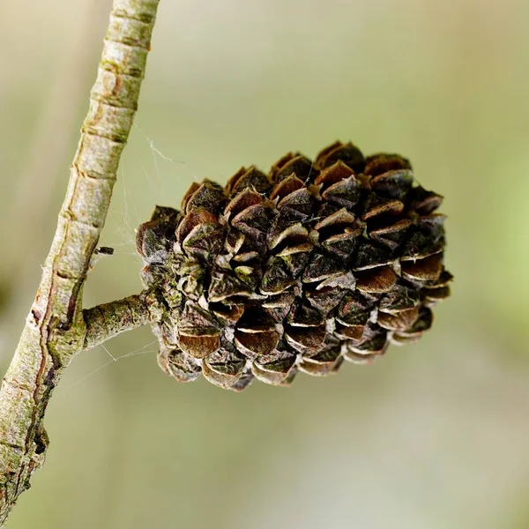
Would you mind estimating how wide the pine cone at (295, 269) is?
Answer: Around 1.7 cm
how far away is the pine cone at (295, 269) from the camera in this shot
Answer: Around 6.0 cm
